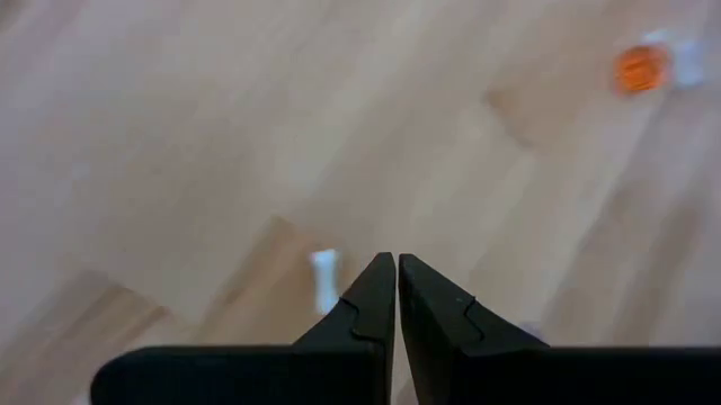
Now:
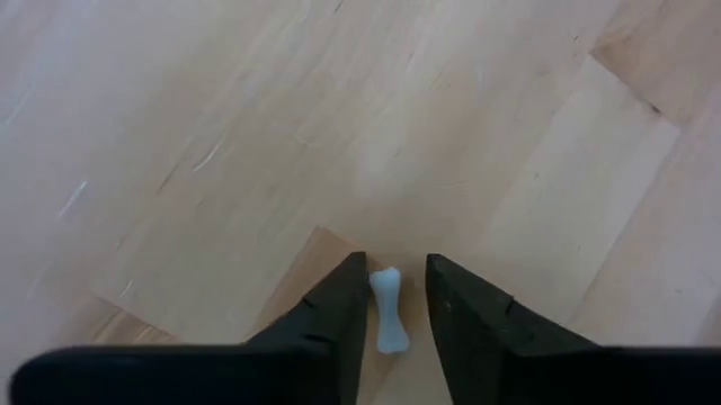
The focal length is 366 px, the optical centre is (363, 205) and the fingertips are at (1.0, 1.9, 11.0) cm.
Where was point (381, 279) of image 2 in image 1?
[320, 259]
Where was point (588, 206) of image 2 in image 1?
[473, 208]
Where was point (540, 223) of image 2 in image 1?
[438, 219]
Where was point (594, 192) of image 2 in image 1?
[478, 199]
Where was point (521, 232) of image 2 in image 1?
[424, 224]
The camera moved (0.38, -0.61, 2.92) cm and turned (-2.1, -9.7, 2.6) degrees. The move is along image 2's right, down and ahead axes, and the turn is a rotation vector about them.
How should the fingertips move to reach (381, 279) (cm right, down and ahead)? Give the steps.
In image 1: (320, 259)
Lens distortion: small
Without the rotation = (320, 259) rotated by (2.1, 9.7, -2.6) degrees = (384, 246)
Shift in y = 246 − 279 = -33 px
Pixels from centre = 246 − 205 = 41 px
Depth = (focal length × move down − pixels from centre × move ahead) ÷ shift = (366 × (-0.61) − 41 × 2.92) ÷ (-33) = (-223.26 − 119.72) ÷ (-33) = -342.98 ÷ (-33) = 10.4 cm
Right of the camera = (x − centre x) × depth ÷ focal length = (381 − 363) × 10.4 ÷ 366 = 0.5 cm
Down from the camera = (y − centre y) × depth ÷ focal length = (279 − 205) × 10.4 ÷ 366 = 2.1 cm
Offset = (right, down, depth) − fingertips = (0.5, 2.1, 10.4) − (1.0, 1.9, 11.0) = (-0.5, 0.2, -0.6) cm
If I closed now, would that point be between the fingertips? yes
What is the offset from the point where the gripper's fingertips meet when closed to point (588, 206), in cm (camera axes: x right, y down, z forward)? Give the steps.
In image 1: (473, 208)
Lens distortion: too large to triangulate
Depth by eye ≈ 10.6 cm
Right of the camera = (x − centre x) × depth ÷ focal length = (588 − 363) × 10.6 ÷ 366 = 6.5 cm
Down from the camera = (y − centre y) × depth ÷ focal length = (206 − 205) × 10.6 ÷ 366 = 0.0 cm
Offset = (right, down, depth) − fingertips = (6.5, 0.0, 10.6) − (1.0, 1.9, 11.0) = (5.5, -1.9, -0.4) cm
If I closed now, would that point be between the fingertips? no
